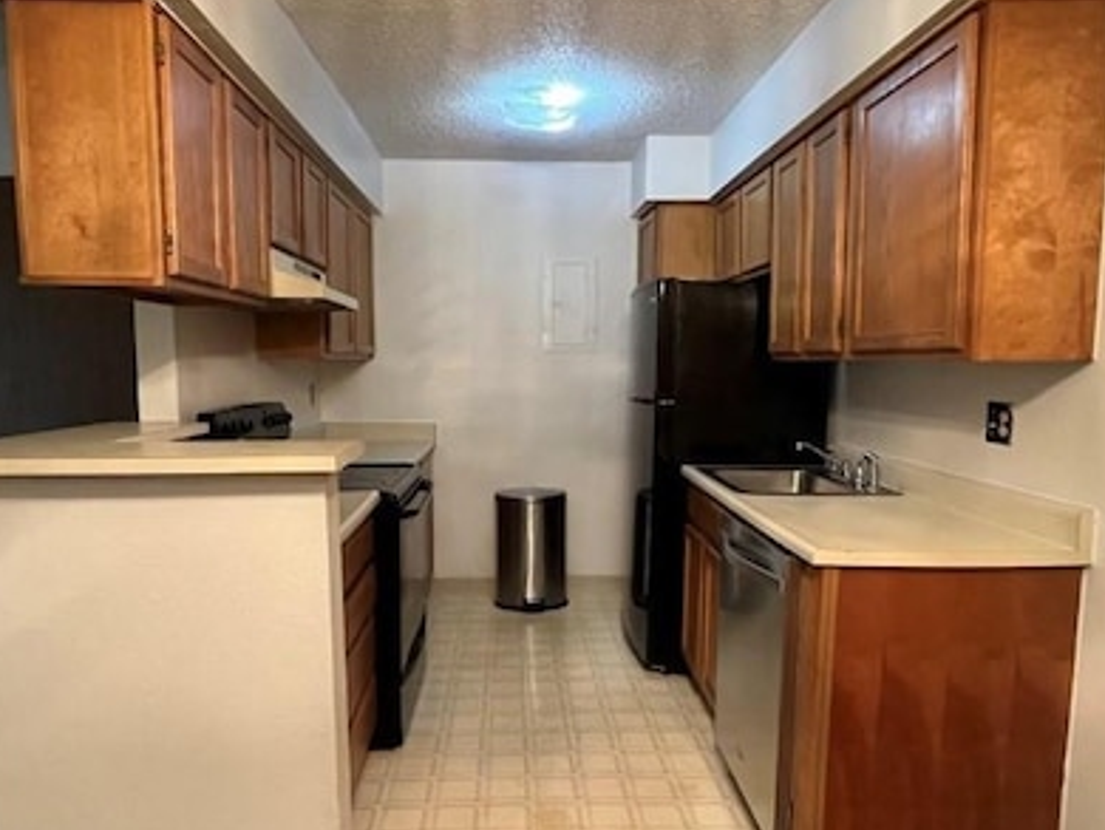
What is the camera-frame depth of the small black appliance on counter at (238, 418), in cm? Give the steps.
Edge pixels: (194, 419), (292, 419)
Real size across the view ≈ 34.6 cm
Size in the image = 292 - 194 = 98 px
Focal length ≈ 770 px
Depth = focal length · real size / size in the image = 770 · 34.6 / 98 = 271.9 cm
